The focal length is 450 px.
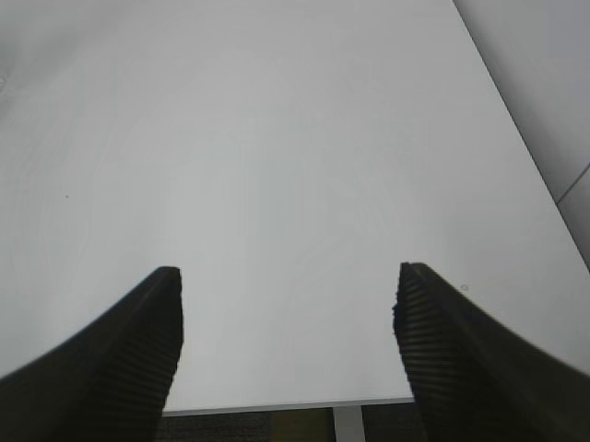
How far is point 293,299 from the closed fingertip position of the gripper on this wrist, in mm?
255

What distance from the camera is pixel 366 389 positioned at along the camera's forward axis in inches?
12.86

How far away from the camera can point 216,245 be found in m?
0.405

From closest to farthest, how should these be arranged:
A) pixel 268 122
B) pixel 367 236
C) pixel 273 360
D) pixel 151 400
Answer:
pixel 151 400
pixel 273 360
pixel 367 236
pixel 268 122

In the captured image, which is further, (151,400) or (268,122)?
(268,122)

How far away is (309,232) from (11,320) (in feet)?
0.838

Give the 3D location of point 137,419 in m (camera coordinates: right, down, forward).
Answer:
(-0.031, 0.042, 0.089)

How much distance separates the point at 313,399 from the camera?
0.326 m

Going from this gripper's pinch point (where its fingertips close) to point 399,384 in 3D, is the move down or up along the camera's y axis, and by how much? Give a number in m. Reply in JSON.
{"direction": "down", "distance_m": 0.104}

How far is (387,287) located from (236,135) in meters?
0.229

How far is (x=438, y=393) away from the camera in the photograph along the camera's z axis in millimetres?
95

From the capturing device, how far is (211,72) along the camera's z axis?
552 mm

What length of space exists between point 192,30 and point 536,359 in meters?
0.615

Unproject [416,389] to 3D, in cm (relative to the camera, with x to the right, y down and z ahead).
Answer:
(2.8, 4.4, 10.7)

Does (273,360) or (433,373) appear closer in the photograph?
(433,373)

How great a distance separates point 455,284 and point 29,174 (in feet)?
1.385

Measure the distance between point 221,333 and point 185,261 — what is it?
0.076m

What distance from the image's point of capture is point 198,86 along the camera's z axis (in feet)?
1.763

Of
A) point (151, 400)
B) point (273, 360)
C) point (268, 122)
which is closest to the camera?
point (151, 400)

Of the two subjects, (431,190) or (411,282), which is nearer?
(411,282)

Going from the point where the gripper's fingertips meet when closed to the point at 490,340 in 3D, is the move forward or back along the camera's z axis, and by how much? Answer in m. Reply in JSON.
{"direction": "back", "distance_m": 0.039}

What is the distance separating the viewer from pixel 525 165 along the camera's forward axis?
44.0 centimetres

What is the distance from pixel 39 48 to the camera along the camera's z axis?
0.596 meters

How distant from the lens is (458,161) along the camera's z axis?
448 mm

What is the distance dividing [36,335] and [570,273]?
43.2cm

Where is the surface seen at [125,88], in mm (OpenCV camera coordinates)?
(-203, -137, 540)

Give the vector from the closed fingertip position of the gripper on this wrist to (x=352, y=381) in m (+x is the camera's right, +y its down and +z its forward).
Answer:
(0.041, 0.104, 0.209)
